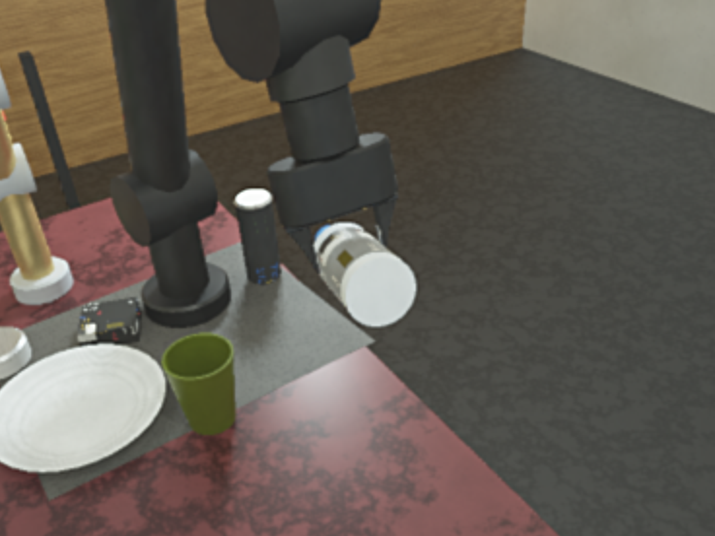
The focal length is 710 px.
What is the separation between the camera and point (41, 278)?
104.6cm

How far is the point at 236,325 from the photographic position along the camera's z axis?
0.979 meters

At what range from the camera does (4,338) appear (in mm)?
920

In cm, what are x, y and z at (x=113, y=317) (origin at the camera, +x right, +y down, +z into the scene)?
(-33.9, 6.8, 96.0)

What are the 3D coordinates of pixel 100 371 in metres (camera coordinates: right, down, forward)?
(-0.336, 0.135, 0.894)

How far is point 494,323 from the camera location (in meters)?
2.445

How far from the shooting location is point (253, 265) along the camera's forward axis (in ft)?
3.407

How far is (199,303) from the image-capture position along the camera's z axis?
0.967 metres

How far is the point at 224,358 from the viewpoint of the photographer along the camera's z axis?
0.807m

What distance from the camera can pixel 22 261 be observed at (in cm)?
102.6

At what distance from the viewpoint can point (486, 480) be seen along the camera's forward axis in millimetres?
733

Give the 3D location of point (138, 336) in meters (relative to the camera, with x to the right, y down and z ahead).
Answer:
(-0.301, 0.094, 0.953)

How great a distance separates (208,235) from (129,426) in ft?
1.517

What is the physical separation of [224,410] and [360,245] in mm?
279
